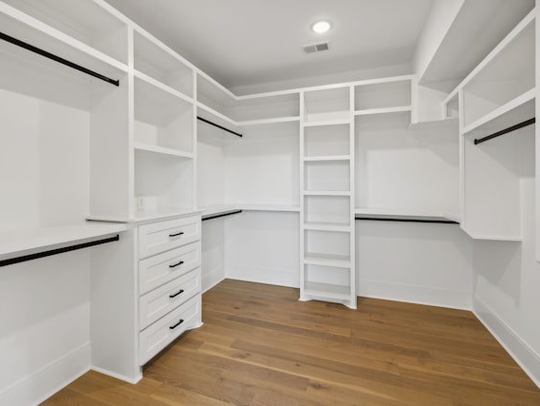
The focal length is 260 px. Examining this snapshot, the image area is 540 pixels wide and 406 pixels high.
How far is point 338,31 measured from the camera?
2.27 meters

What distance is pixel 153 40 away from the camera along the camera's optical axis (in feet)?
5.98

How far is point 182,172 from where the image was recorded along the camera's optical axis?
2.31 metres

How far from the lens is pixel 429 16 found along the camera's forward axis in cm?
203

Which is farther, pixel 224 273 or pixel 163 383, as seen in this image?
pixel 224 273

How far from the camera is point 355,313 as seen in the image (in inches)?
102

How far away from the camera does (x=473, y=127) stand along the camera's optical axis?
1861 millimetres

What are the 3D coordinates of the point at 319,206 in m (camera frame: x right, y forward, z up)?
(0.60, 3.10, -0.05)

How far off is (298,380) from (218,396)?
0.51 metres

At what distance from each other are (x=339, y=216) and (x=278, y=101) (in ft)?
5.28

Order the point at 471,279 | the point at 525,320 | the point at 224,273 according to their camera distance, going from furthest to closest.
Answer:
the point at 224,273
the point at 471,279
the point at 525,320

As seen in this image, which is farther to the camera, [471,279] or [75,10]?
[471,279]

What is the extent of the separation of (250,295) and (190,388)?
55.8 inches

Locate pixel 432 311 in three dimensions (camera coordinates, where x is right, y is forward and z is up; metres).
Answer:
(1.65, 2.62, -1.10)

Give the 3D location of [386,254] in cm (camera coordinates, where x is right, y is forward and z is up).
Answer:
(132, 291, -58)

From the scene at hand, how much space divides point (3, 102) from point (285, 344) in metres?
2.39

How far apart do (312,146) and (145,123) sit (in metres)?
1.82

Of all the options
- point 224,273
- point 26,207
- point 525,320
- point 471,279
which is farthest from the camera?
point 224,273

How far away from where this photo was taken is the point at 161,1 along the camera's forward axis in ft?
6.14

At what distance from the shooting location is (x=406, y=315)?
2.54 m

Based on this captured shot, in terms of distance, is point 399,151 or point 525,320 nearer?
point 525,320

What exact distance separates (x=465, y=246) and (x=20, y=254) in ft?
11.6

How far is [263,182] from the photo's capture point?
3.35 m
